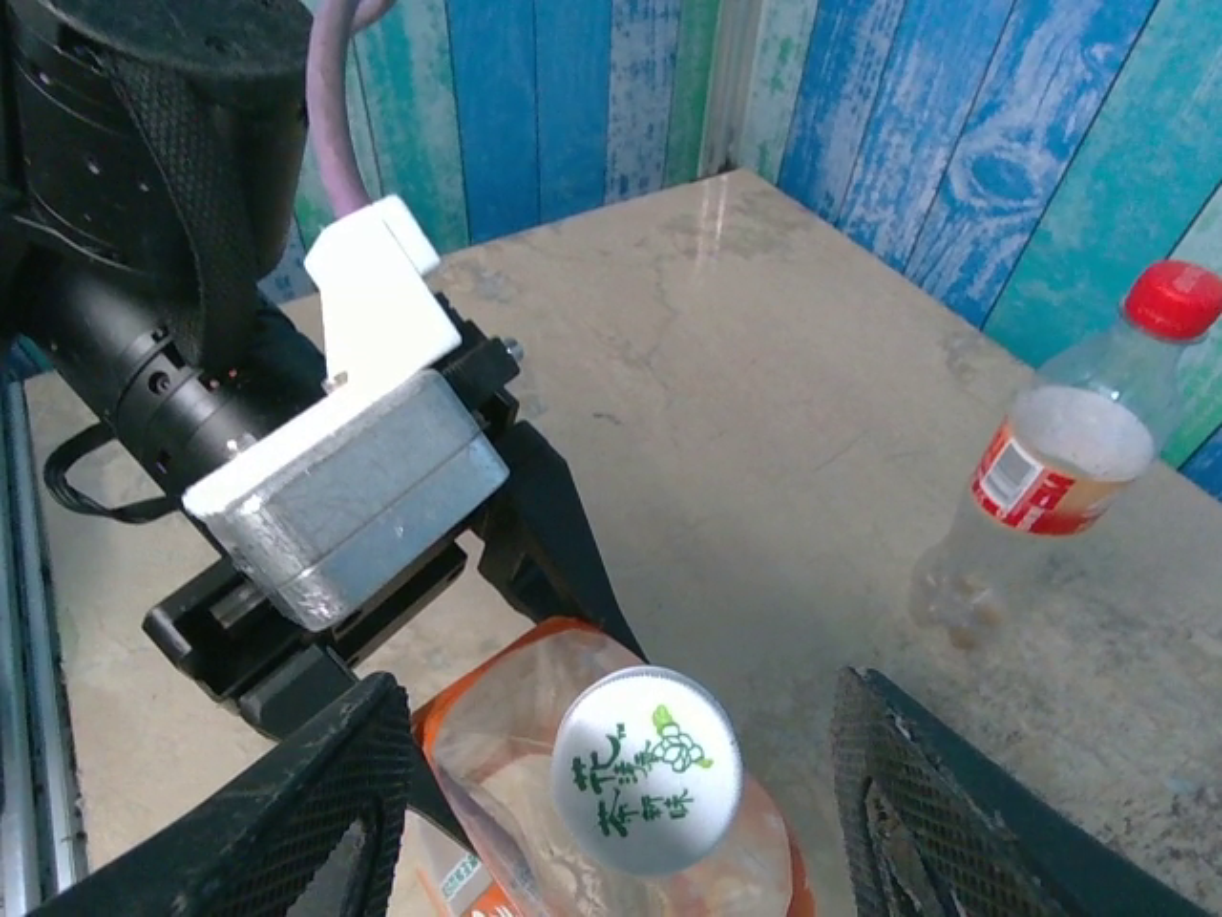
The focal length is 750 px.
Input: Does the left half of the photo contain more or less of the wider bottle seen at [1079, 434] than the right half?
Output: less
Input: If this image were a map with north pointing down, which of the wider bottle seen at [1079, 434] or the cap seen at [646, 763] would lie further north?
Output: the cap
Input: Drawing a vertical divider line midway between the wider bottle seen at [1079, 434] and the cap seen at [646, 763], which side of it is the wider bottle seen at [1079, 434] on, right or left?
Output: right
